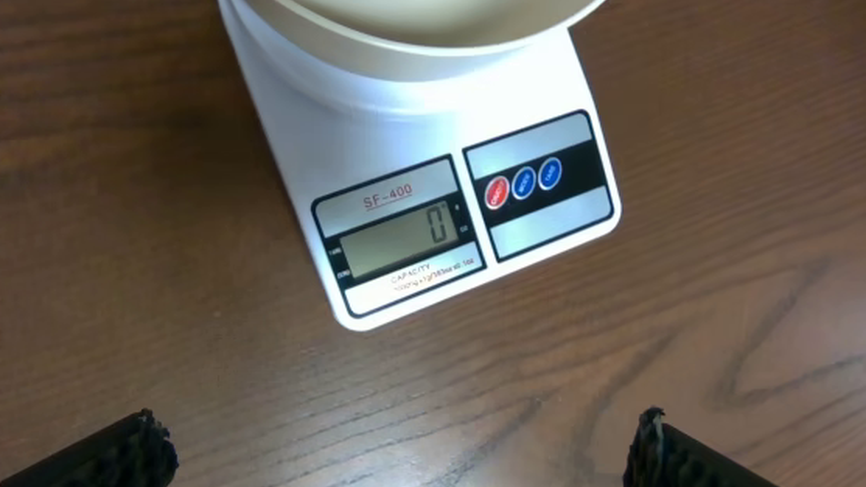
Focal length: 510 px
I need the distance from the fingertips to the display. Reply in plain English.
Distance is 141 mm.
What's the along-axis gap between the gripper tips and the white scale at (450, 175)? Reply in plain English.
About 154 mm, forward only.
As viewed from the wrist camera, by how much is the white scale above or below the gripper's line? Reply in plain English.
11 mm up.
Left or right: which way must the jaws travel to line up with the white scale? Reply in plain English.
Right.
